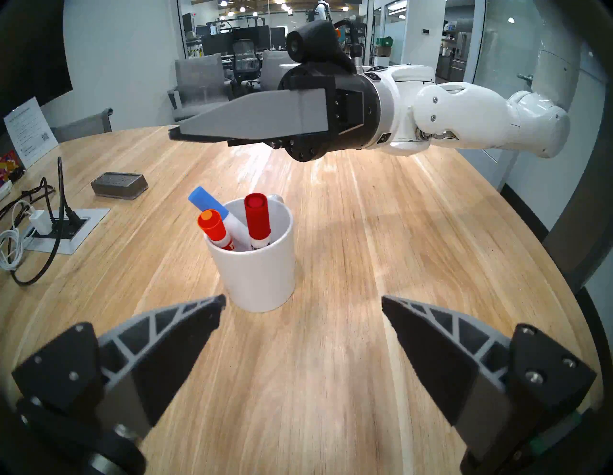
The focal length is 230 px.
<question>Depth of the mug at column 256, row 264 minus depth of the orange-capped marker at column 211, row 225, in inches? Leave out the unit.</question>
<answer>1.0</answer>
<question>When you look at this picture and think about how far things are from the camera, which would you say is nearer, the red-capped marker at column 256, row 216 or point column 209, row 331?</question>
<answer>point column 209, row 331</answer>
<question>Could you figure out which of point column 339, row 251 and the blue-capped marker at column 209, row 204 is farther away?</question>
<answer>point column 339, row 251</answer>
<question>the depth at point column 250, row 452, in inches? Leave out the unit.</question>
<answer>6.2</answer>
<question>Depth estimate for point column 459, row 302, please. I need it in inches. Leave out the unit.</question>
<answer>10.1</answer>
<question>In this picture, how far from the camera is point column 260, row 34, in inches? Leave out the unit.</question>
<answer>128.4</answer>
